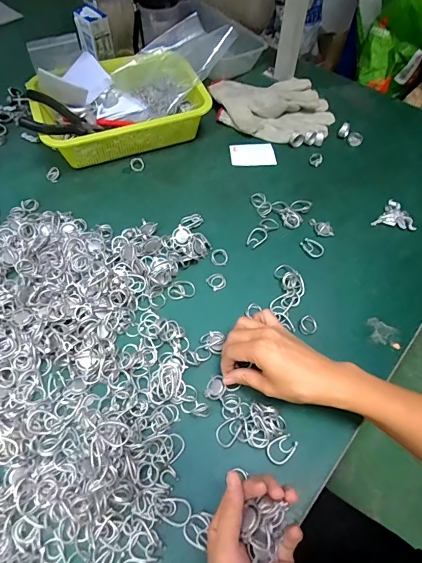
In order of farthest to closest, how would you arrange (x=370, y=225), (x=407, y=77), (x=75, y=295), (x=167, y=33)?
1. (x=407, y=77)
2. (x=167, y=33)
3. (x=370, y=225)
4. (x=75, y=295)

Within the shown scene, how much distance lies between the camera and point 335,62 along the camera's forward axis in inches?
74.69

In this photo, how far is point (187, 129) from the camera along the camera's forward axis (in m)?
0.626

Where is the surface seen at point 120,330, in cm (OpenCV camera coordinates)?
(-10.9, 5.8, 44.9)

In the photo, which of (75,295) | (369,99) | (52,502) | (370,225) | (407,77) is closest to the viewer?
(52,502)

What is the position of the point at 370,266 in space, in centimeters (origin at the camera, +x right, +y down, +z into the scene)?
(22.2, -2.1, 52.1)

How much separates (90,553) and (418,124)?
31.80 inches

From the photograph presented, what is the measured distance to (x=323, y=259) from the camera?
516 millimetres

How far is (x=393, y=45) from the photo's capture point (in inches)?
55.64

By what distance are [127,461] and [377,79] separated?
1.707 metres

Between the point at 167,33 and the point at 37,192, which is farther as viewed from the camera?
the point at 167,33

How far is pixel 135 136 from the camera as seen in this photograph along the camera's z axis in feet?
1.985

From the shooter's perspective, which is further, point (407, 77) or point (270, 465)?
point (407, 77)

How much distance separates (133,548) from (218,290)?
28.7cm

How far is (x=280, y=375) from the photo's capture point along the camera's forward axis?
35.0cm

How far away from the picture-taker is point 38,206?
0.565m

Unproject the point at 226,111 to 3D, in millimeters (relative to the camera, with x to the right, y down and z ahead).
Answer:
(27, -306, 677)

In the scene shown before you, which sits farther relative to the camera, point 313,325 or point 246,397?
point 313,325

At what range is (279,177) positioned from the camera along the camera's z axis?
609 mm

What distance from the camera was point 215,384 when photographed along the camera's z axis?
413mm

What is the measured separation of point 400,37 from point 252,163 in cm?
128.9

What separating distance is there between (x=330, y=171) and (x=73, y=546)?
0.601 m

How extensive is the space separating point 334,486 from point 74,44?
3.831 feet
